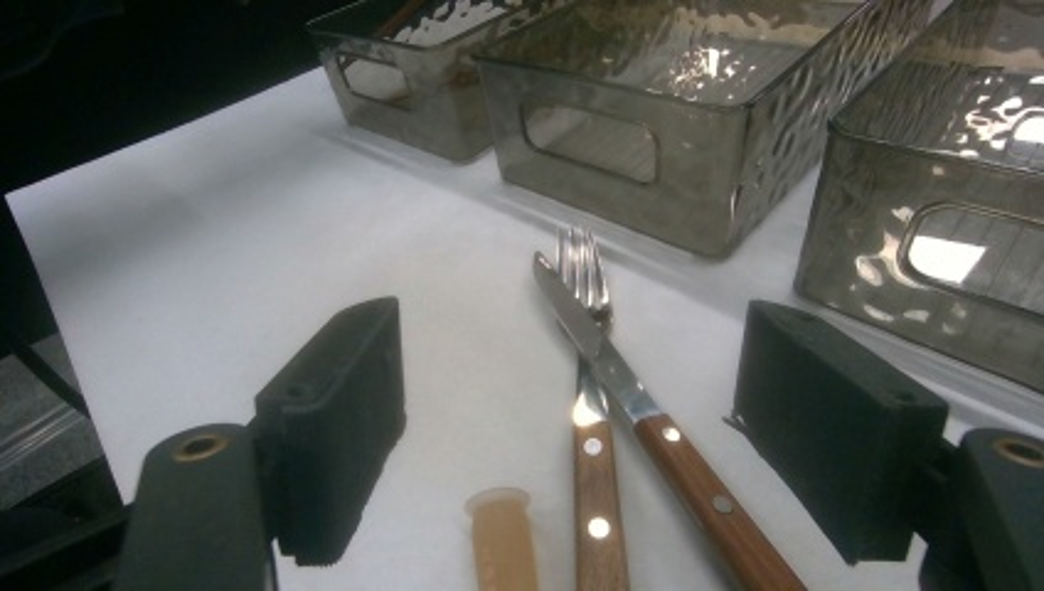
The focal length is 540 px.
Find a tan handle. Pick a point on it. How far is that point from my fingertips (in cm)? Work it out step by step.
Where the fingertips would meet: at (563, 326), depth: about 11.2 cm
Tan handle: at (759, 560), depth: about 14.4 cm
Forward = object depth - fingertip depth = 14.4 - 11.2 = 3.2 cm
Right of the fingertips: about 5.6 cm
Down from the fingertips: about 6.5 cm
Straight-line distance = sqrt(forward^2 + right^2 + down^2) = sqrt(3.2^2 + 5.6^2 + 6.5^2) = 9.2 cm
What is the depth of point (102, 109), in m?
0.61
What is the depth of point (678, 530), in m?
0.17
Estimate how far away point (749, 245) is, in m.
0.26
